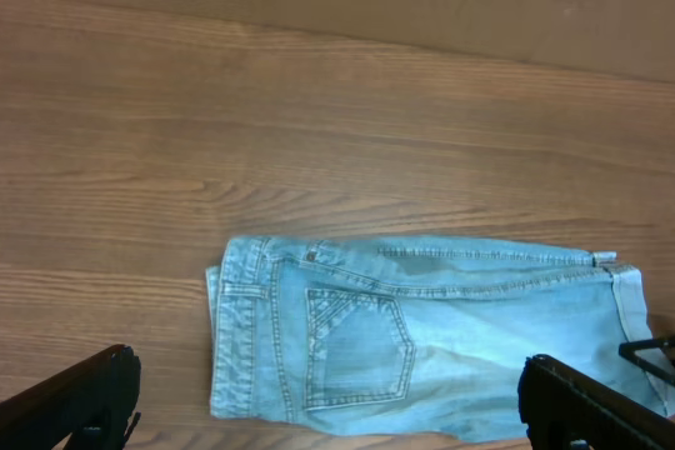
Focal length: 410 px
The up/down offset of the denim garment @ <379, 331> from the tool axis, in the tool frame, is 23.8 centimeters down.
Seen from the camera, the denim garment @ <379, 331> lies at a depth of 46.1 centimeters.
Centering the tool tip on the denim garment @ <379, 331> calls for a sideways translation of 5.3 centimeters to the right.
